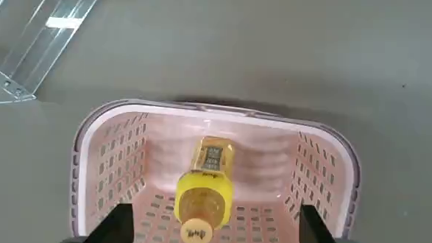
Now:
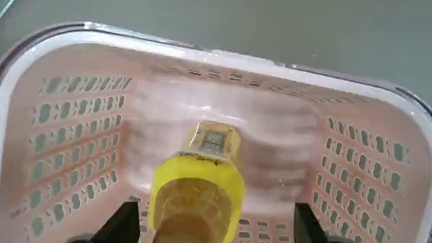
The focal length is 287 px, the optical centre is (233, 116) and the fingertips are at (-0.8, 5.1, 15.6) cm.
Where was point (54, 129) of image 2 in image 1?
[108, 158]
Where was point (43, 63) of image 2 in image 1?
[104, 124]
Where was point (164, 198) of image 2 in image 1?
[184, 200]
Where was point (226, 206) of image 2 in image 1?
[222, 203]
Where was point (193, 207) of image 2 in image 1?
[202, 205]
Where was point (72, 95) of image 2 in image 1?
[116, 134]
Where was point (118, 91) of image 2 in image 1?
[141, 121]
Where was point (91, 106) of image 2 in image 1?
[126, 137]
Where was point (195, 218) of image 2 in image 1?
[203, 212]
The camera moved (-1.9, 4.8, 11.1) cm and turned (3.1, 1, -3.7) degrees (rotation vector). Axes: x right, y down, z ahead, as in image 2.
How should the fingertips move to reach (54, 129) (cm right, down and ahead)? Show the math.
In image 1: (108, 158)
Lens distortion: small
With the camera's turn undone = (108, 158) rotated by (-3.1, -1, 3.7) degrees = (98, 166)
Shift in x = 98 - 54 = 44 px
Pixels from centre = 98 - 233 = -135 px
Depth = (focal length * move right - pixels from centre * move ahead) / shift = (287 * (-1.9) - (-135) * 11.1) / 44 = (-545.3 - (-1498.5)) / 44 = 953.2 / 44 = 21.7 cm
Right of the camera = (x - centre x) * depth / focal length = (54 - 233) * 21.7 / 287 = -13.5 cm
Down from the camera = (y - centre y) * depth / focal length = (129 - 116) * 21.7 / 287 = 1.0 cm
Offset = (right, down, depth) - fingertips = (-13.5, 1.0, 21.7) - (-0.8, 5.1, 15.6) = (-12.7, -4.1, 6.1) cm
Between the fingers? no
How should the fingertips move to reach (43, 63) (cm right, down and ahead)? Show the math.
In image 1: (104, 124)
Lens distortion: small
With the camera's turn undone = (104, 124) rotated by (-3.1, -1, 3.7) degrees = (97, 131)
Shift in y = 131 - 63 = 68 px
Pixels from centre = 131 - 116 = 15 px
Depth = (focal length * move down - pixels from centre * move ahead) / shift = (287 * 4.8 - 15 * 11.1) / 68 = (1377.6 - 166.5) / 68 = 1211.1 / 68 = 17.8 cm
Right of the camera = (x - centre x) * depth / focal length = (43 - 233) * 17.8 / 287 = -11.8 cm
Down from the camera = (y - centre y) * depth / focal length = (63 - 116) * 17.8 / 287 = -3.3 cm
Offset = (right, down, depth) - fingertips = (-11.8, -3.3, 17.8) - (-0.8, 5.1, 15.6) = (-11.0, -8.4, 2.2) cm
Between the fingers? no
